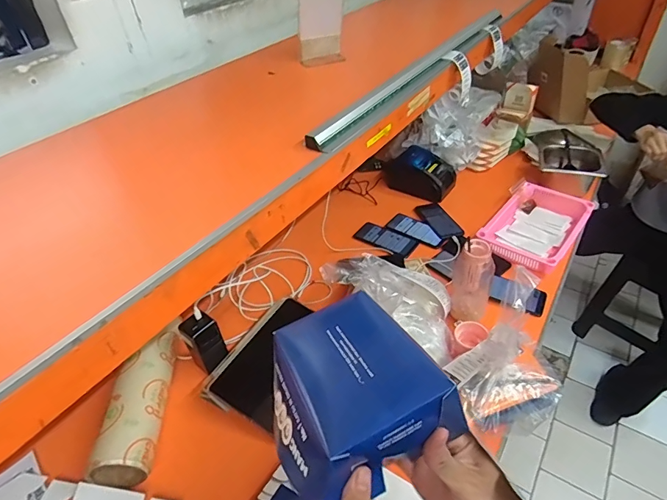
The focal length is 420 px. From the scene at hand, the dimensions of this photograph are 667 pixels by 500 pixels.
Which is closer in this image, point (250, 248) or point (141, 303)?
point (141, 303)

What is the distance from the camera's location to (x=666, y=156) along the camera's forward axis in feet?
3.448

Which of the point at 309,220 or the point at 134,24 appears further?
the point at 309,220

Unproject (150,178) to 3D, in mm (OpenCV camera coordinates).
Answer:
(-419, -165, 1000)

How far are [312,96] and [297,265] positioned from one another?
40.4 cm

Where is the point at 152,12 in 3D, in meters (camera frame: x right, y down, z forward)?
(-0.375, -0.497, 0.904)

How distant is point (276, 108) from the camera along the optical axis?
0.952 m

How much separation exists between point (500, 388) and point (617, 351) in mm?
1397

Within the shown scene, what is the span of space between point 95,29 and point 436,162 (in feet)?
2.935

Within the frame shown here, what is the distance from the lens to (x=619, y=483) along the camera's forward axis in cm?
137.1

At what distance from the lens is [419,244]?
110.2cm

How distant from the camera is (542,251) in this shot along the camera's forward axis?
1.039m

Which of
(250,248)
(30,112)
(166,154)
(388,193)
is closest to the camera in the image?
(250,248)

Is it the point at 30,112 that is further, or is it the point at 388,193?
the point at 388,193

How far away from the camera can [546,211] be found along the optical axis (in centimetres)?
114.1

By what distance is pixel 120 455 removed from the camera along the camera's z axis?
2.188 feet

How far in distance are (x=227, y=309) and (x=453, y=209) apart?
0.749m

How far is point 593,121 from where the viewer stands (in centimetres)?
144.8

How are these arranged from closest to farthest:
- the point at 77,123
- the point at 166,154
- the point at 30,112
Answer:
the point at 30,112
the point at 77,123
the point at 166,154

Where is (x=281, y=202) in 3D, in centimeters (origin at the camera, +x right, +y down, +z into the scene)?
(-7.3, -6.8, 61.1)

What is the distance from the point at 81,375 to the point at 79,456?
1.358 feet

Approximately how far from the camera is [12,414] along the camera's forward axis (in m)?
0.409

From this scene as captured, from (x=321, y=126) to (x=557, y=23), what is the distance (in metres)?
2.003
